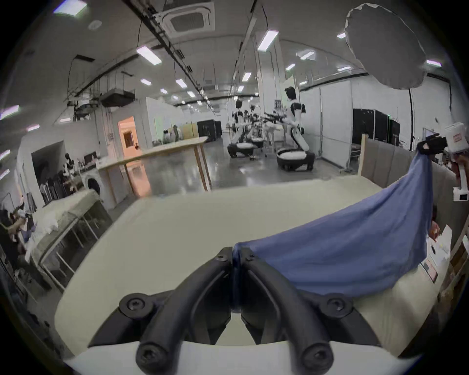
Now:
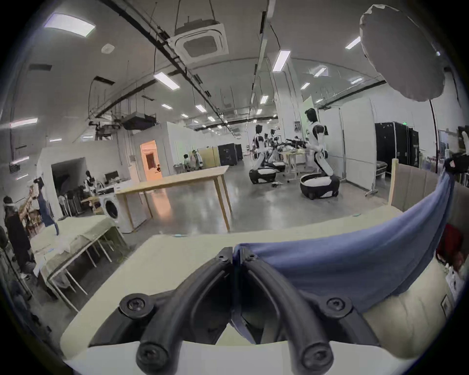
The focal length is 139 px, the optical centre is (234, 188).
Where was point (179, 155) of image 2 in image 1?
[158, 132]
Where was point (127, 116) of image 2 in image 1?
[106, 93]
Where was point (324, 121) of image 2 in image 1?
[303, 101]
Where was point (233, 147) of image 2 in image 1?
[212, 123]
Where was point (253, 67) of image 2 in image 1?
[238, 45]
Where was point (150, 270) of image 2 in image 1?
[137, 226]
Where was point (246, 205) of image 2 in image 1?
[224, 176]
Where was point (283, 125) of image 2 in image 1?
[263, 102]
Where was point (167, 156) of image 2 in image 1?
[145, 133]
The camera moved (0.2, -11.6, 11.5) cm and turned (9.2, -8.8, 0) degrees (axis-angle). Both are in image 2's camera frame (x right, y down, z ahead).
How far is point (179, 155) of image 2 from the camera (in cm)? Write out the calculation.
Same point in image 1: (158, 132)
Lens distortion: too large to triangulate
Estimated depth ≈ 692.4 cm
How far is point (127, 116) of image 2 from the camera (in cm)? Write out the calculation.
Same point in image 1: (106, 93)
Lens distortion: too large to triangulate
Estimated depth ≈ 431.9 cm
